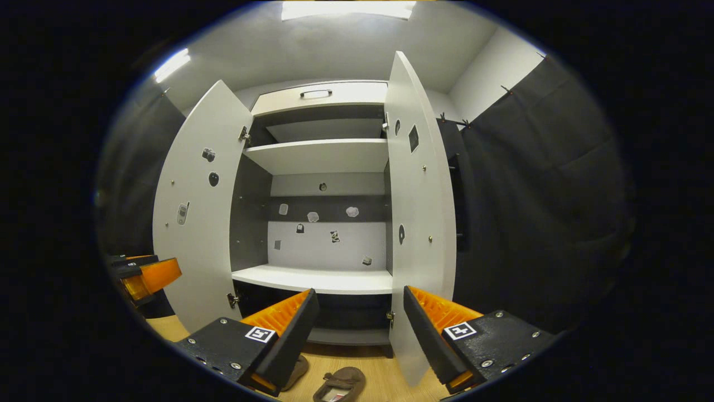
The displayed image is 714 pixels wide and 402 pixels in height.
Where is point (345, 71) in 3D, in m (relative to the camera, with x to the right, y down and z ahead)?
(-0.160, -1.886, 1.606)

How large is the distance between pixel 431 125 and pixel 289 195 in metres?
0.708

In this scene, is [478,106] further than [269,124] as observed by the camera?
Yes

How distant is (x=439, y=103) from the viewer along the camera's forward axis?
1.700 m

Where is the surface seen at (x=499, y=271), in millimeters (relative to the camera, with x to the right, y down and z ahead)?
(755, 399, 657)

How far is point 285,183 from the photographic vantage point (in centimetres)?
78.0

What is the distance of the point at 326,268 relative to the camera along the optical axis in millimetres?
681

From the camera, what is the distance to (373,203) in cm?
75.6

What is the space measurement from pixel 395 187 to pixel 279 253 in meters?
0.604

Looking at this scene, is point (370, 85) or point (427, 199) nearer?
point (427, 199)

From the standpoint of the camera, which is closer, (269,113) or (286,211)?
(269,113)

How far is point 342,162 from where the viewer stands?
2.239ft

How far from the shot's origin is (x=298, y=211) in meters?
0.751

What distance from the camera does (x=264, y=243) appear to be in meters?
0.683

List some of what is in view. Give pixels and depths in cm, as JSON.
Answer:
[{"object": "handle", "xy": [316, 92], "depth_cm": 53.8}, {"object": "white shoe cabinet", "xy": [318, 279], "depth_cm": 49.7}]

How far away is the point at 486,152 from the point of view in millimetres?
853

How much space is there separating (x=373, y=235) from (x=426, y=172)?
0.547 meters

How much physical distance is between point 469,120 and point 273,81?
2405 millimetres
